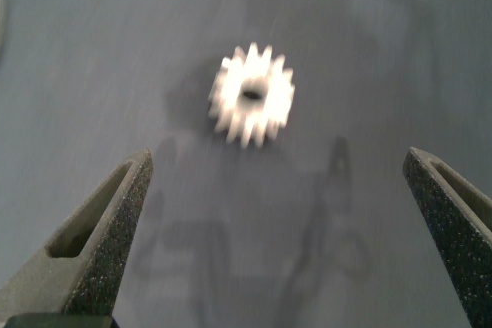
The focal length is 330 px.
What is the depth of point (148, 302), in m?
0.219
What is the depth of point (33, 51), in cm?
17.5
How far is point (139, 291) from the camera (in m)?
0.217
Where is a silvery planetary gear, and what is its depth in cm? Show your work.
Pixel: (254, 88)
Opposite edges: (213, 85), (290, 105)
Size in the image = sqrt((290 - 213)^2 + (105 - 85)^2) = 80 px
Real size ≈ 4.3 cm
Distance = focal length * real size / size in the image = 330 * 4.3 / 80 = 17.7 cm
